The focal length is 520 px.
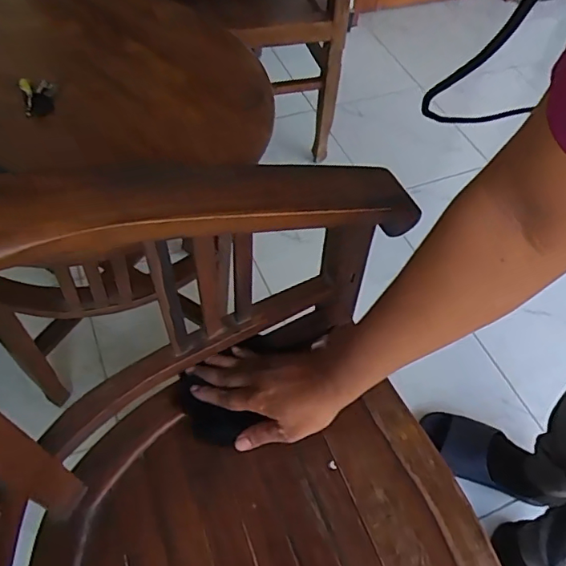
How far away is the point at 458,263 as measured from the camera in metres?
0.410

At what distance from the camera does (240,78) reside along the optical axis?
2.259ft

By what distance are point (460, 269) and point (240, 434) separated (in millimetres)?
302

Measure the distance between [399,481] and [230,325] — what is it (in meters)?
0.258

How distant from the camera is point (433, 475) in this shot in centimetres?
57.5

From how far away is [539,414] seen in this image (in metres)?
1.084

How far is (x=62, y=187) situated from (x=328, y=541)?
1.422 feet

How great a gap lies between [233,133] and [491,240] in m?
0.358

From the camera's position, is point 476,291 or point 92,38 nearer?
point 476,291

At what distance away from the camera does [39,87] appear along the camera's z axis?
61.5 centimetres

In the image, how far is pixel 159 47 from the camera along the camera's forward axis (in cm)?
69.6

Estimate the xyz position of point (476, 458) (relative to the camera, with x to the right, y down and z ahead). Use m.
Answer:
(0.360, 0.327, 0.959)

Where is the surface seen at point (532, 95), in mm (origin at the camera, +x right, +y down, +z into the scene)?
(978, -736, 2019)

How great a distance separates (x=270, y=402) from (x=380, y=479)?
15.7 centimetres

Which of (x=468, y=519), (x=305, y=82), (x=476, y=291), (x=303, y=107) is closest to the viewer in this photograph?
(x=476, y=291)

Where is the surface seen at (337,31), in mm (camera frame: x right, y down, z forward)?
(119, -547, 1121)

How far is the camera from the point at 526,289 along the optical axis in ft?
1.317

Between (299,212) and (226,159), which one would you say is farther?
(226,159)

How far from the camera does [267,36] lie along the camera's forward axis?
106.5 centimetres

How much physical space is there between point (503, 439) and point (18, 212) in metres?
0.971

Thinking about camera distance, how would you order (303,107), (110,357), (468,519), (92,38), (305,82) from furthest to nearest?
(303,107) → (305,82) → (110,357) → (92,38) → (468,519)

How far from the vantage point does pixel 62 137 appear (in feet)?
1.934
